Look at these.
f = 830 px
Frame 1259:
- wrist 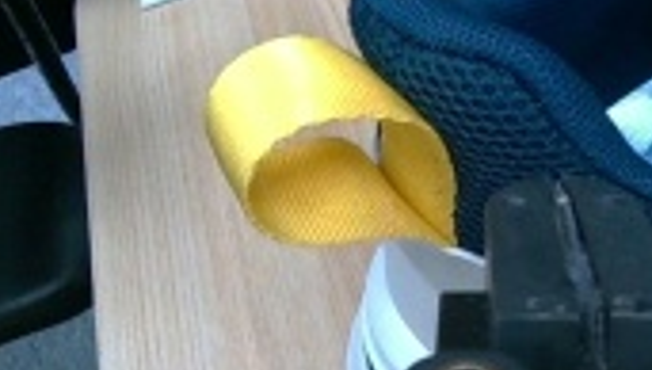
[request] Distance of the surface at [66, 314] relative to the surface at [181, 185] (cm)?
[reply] ~6.6cm
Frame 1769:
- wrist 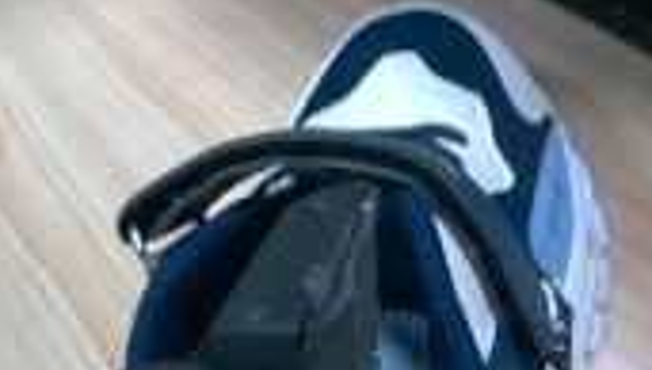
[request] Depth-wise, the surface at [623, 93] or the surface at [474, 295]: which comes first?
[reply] the surface at [474, 295]
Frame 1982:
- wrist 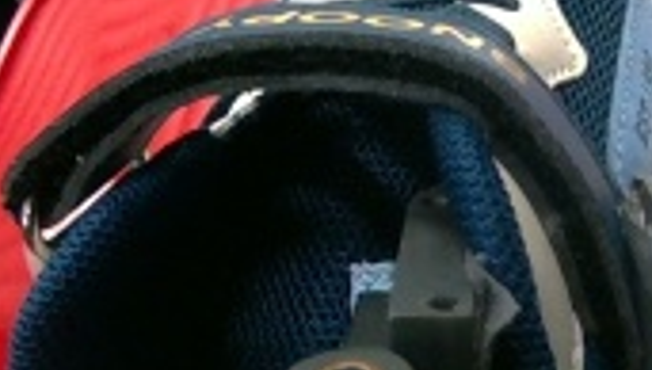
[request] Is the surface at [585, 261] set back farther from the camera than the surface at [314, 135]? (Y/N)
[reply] N
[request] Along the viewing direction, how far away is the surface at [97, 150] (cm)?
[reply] ~10.3cm
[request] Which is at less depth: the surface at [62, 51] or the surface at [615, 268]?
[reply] the surface at [615, 268]
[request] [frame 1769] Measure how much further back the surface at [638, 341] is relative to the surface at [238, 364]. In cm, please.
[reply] ~13.9cm
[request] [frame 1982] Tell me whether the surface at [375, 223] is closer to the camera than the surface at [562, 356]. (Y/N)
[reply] N
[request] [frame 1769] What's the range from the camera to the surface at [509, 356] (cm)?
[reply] ~14.0cm
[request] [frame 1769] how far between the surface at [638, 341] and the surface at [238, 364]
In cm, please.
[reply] ~16.9cm
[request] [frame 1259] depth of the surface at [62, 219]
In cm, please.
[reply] ~29.9cm
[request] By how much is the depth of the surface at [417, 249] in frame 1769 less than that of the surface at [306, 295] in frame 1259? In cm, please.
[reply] 7.5cm
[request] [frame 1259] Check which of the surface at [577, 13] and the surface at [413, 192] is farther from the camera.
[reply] the surface at [577, 13]
